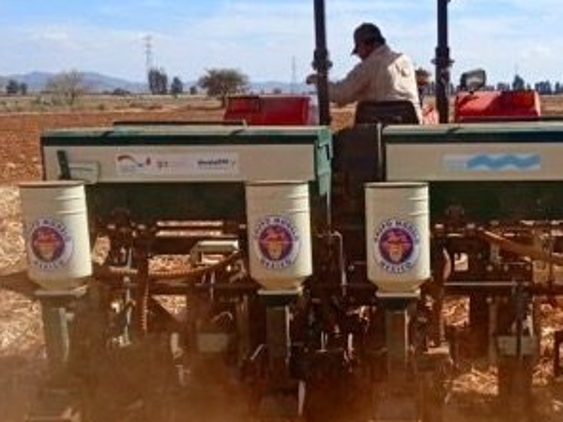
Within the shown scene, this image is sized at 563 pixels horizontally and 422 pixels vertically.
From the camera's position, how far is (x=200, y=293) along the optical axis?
5209 millimetres

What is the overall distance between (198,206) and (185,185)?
0.44 ft

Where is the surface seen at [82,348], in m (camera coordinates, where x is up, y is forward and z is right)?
(-0.74, 4.94, -1.06)

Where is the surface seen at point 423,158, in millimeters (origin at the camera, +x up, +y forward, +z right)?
(277, 4679, 751)

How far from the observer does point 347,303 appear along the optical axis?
516 cm

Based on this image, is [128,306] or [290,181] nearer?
[290,181]

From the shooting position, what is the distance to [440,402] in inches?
193

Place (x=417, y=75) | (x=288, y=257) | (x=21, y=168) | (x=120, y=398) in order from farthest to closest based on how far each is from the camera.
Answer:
(x=21, y=168) → (x=417, y=75) → (x=120, y=398) → (x=288, y=257)

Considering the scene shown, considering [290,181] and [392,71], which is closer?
[290,181]

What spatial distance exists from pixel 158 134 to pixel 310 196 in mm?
876

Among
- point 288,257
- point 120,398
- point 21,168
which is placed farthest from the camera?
point 21,168

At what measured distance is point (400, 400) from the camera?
14.7ft

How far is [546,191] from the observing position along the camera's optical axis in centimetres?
462

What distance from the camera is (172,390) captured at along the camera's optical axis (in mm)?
5225

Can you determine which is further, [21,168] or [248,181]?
[21,168]

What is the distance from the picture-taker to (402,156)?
4702 millimetres

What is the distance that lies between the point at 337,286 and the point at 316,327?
0.35 metres

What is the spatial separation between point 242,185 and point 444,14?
75.7 inches

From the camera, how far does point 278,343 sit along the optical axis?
4.66m

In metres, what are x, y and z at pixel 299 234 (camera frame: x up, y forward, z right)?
(-0.12, 4.47, 0.09)

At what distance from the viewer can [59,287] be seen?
15.4ft

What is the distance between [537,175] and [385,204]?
0.89m

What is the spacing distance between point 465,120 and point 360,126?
1076mm
